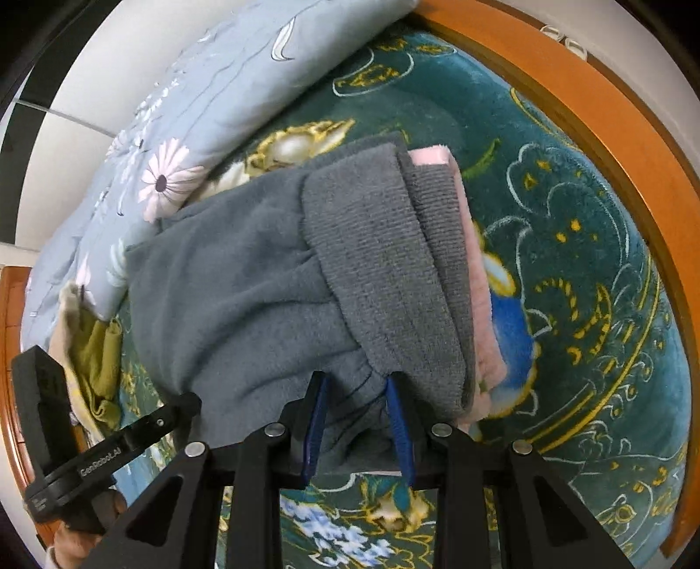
1. the depth at point (214,320)?
A: 8.0 cm B: 13.1 cm
B: 13.1 cm
2. Camera distance of point (212,120)?
A: 23.8 cm B: 45.4 cm C: 6.5 cm D: 12.4 cm
A: 23.8 cm
3. I want to know how far point (474,208) is from the camera.
A: 16.5 cm B: 11.2 cm C: 35.6 cm D: 24.3 cm
A: 16.5 cm
4. I'd like the distance from the camera to point (401,216).
A: 19.3 cm B: 42.4 cm C: 8.8 cm
C: 8.8 cm
